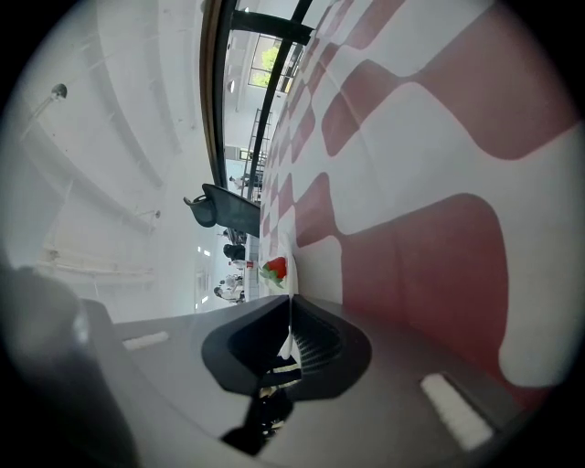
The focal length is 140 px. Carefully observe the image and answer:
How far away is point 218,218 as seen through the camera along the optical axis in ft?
3.076

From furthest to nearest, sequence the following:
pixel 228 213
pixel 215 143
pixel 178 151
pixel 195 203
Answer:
1. pixel 178 151
2. pixel 228 213
3. pixel 195 203
4. pixel 215 143

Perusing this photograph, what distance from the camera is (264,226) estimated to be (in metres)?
0.460

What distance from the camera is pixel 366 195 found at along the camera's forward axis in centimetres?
7.9

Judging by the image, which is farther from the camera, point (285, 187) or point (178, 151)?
point (178, 151)

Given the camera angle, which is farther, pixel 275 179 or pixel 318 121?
pixel 275 179

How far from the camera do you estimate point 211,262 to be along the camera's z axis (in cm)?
467.7

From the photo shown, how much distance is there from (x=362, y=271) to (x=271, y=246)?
10.74 inches

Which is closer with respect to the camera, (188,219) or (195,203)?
(195,203)

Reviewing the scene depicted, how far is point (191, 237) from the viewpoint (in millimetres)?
3830

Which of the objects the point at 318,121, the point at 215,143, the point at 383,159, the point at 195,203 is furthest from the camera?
the point at 195,203

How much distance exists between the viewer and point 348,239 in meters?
0.093

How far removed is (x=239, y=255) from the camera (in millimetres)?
2476

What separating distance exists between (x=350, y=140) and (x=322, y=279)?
4.69 inches

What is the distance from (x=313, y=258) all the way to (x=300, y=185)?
10.5 cm

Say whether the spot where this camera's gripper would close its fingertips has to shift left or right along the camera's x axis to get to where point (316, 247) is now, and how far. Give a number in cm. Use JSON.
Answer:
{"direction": "right", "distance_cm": 3.0}

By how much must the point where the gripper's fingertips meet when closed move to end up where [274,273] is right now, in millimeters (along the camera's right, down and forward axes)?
(-14, -5, 44)

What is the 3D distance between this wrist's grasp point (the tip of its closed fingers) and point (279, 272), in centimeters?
4.5

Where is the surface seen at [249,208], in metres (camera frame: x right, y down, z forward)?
(-0.257, -0.127, 0.777)

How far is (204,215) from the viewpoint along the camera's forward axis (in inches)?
34.30

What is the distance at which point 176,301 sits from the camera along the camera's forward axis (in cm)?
320.7

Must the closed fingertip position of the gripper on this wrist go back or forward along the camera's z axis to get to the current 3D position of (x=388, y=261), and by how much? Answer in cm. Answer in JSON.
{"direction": "back", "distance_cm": 4.5}

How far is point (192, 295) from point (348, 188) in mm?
5521

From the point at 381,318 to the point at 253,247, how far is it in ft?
3.849

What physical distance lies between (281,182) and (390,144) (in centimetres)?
25.0

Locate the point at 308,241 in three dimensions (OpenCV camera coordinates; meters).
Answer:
(0.017, 0.012, 0.153)

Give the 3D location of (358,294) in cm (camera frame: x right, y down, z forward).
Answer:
(4.1, 4.0, 7.8)
